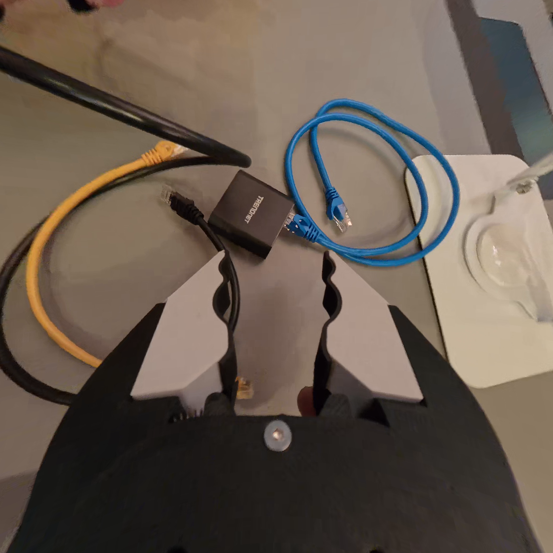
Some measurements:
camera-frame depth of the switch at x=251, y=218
About 17.4 centimetres from the camera.
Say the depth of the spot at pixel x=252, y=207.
About 17.6 centimetres.
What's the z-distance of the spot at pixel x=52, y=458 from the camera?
The spot at pixel x=52, y=458 sits about 4.9 centimetres away.
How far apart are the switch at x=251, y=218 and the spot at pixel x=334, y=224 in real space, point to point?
roughly 8.1 centimetres
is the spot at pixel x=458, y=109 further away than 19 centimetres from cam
yep
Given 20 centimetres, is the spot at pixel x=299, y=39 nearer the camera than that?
nope
